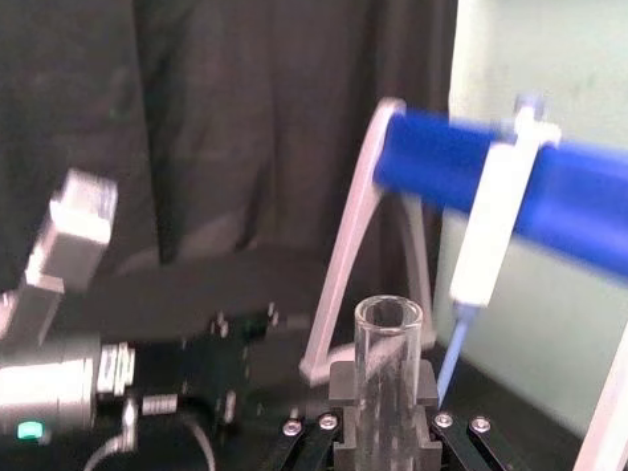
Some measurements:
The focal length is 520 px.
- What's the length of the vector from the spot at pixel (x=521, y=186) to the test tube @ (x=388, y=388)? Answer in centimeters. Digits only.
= 23.2
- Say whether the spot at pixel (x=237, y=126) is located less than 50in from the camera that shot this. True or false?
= True
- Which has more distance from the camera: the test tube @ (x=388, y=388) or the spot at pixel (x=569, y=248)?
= spot at pixel (x=569, y=248)
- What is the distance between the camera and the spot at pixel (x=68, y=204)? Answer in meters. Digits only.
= 0.251
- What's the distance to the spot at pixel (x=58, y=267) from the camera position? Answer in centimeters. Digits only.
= 25.8
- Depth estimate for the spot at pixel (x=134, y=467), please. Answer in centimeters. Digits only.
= 43.0
